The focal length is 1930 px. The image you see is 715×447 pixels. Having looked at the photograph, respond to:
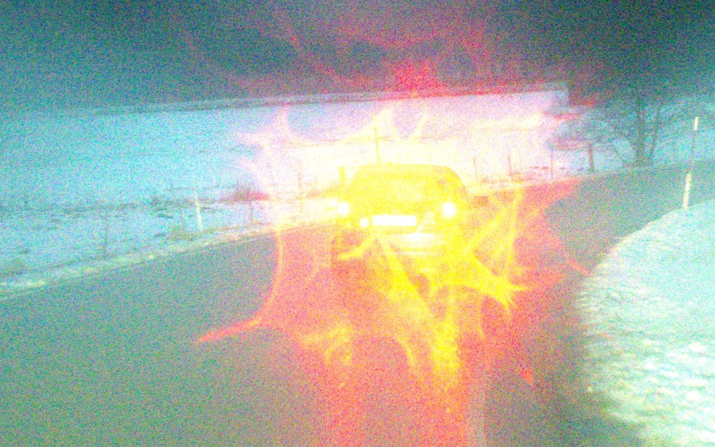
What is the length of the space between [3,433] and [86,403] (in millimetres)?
1246

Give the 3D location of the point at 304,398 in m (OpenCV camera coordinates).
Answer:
(-0.35, 1.16, 12.90)

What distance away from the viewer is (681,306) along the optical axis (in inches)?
826

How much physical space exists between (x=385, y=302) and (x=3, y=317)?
547 cm

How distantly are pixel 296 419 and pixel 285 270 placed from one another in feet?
36.5

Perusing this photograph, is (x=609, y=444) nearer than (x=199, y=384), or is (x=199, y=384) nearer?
(x=609, y=444)

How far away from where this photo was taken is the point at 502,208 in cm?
2268

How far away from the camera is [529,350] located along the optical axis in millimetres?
16741

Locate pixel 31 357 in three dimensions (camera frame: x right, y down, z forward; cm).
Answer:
(-260, 106, 1535)

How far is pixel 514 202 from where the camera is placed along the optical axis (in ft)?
74.3

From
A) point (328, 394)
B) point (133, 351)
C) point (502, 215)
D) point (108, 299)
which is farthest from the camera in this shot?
point (502, 215)

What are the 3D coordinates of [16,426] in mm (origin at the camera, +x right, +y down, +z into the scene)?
(-1990, 1175, 11199)

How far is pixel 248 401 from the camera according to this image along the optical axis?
41.9ft

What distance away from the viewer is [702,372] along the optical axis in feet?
48.5

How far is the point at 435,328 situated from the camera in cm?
2266

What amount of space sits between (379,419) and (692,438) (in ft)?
6.29

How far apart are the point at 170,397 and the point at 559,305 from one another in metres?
8.85

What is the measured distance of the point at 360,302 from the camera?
22723mm

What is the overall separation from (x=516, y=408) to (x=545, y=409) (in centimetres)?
24

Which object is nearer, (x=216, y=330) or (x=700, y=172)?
(x=216, y=330)

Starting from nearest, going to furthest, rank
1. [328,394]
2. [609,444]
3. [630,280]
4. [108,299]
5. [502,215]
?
1. [609,444]
2. [328,394]
3. [108,299]
4. [502,215]
5. [630,280]

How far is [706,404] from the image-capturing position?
42.8 ft

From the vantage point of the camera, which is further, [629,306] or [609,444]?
[629,306]
